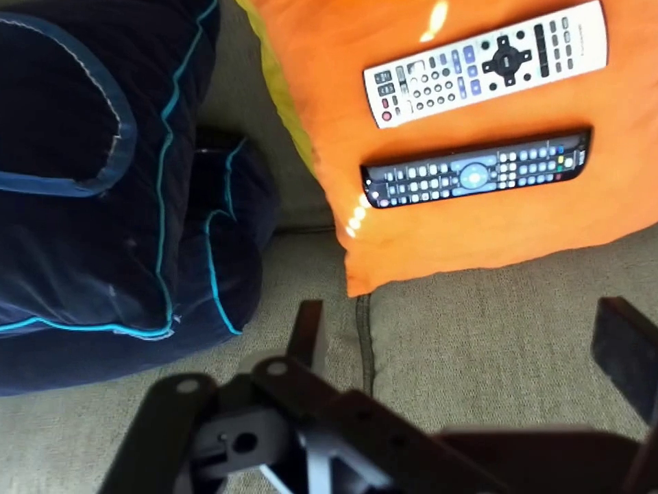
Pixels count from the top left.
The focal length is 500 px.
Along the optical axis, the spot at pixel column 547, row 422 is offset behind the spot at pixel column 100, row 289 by 5 inches.
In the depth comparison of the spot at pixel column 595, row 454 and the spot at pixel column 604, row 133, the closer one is the spot at pixel column 595, row 454.
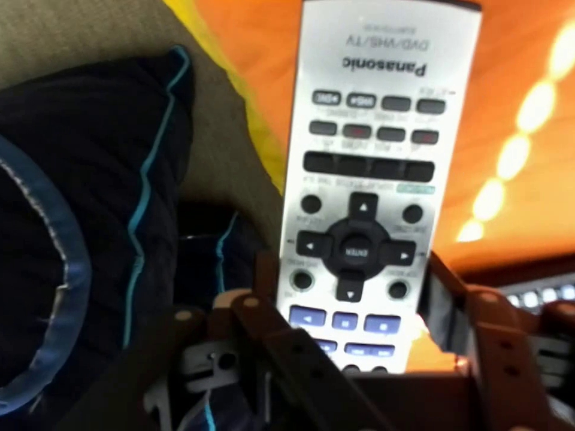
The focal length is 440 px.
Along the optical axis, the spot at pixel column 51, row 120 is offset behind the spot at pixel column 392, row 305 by 7 inches.
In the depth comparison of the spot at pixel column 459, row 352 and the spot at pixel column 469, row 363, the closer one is the spot at pixel column 469, row 363.
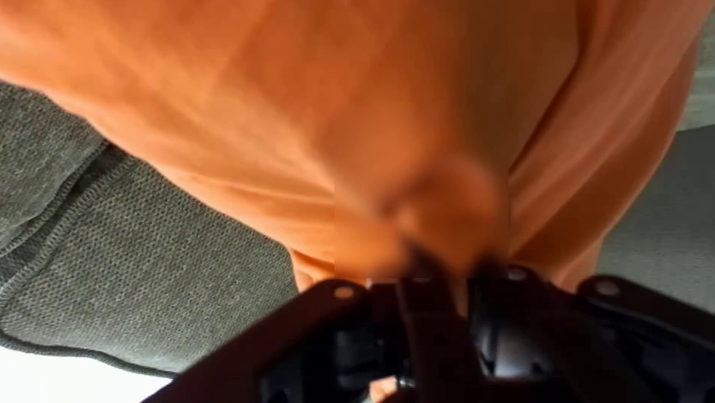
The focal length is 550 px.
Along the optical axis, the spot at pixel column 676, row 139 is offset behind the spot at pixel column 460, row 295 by 26 inches.
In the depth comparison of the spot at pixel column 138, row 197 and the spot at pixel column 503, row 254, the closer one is the spot at pixel column 503, row 254.
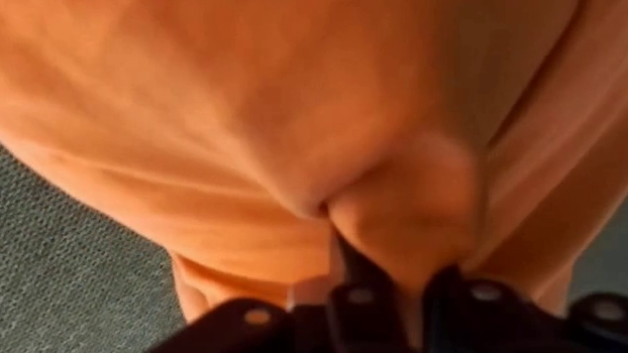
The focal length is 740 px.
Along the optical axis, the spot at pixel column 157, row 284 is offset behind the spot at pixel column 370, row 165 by 11 inches.
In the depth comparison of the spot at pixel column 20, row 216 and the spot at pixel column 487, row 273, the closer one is the spot at pixel column 487, row 273.
